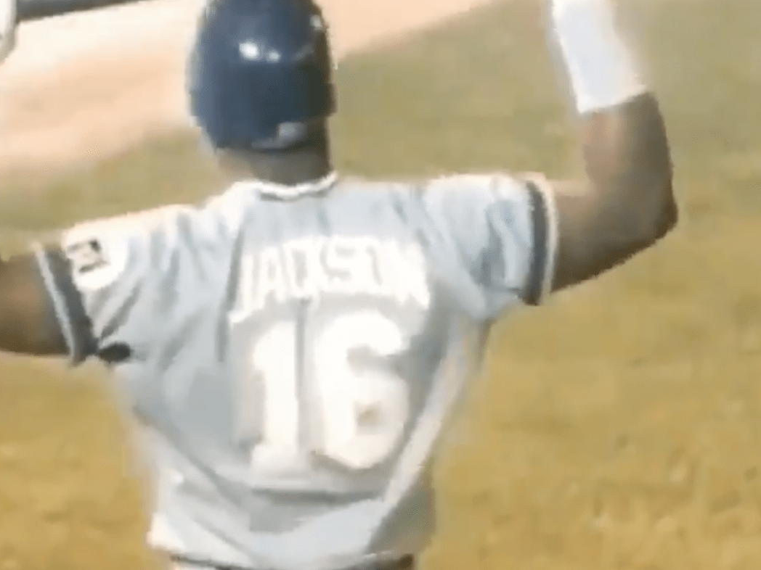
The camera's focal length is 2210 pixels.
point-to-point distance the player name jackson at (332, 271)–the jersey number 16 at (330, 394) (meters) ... 0.18
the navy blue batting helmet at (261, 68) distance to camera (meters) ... 3.13
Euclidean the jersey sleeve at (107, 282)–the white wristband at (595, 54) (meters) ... 0.77
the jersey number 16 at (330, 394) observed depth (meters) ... 3.18
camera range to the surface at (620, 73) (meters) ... 3.18
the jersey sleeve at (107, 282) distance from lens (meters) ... 3.08
